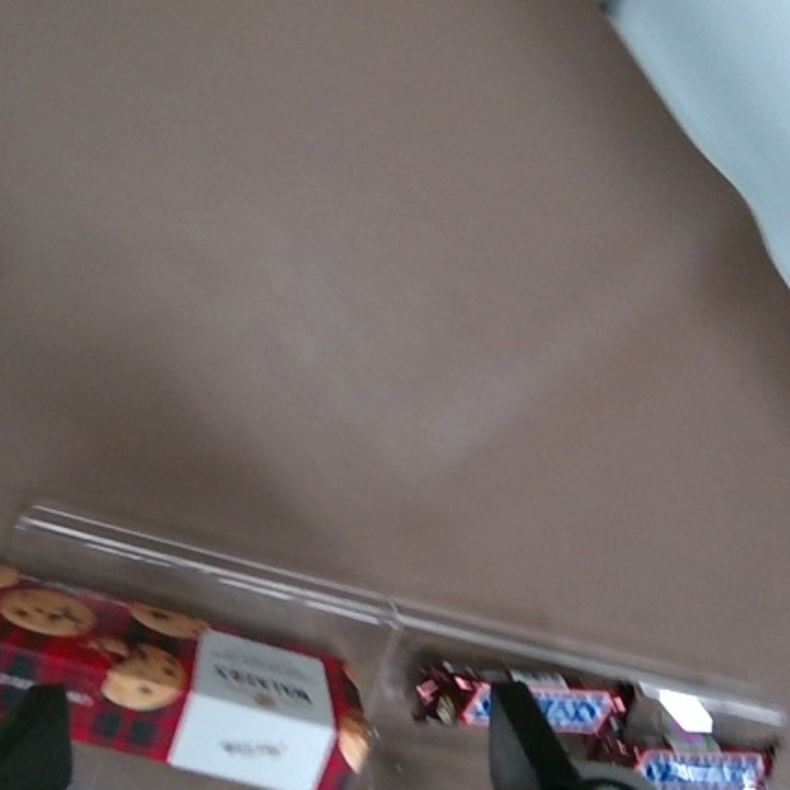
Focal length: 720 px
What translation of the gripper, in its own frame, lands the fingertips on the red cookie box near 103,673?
Move 98 mm left, 77 mm down and 171 mm forward.
